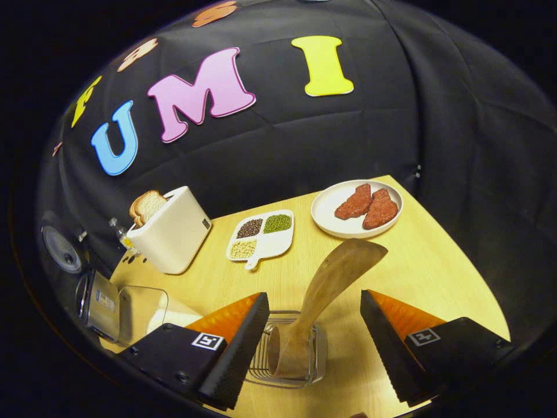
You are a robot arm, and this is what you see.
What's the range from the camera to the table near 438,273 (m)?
0.18
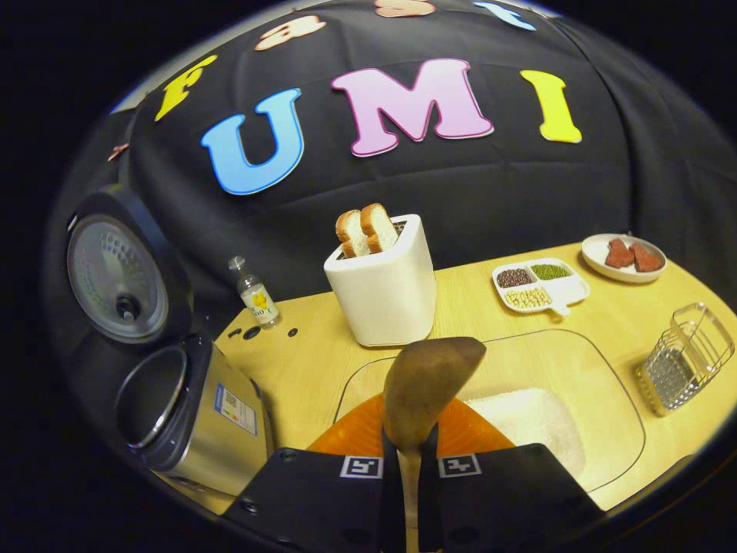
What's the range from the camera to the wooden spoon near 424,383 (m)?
0.07
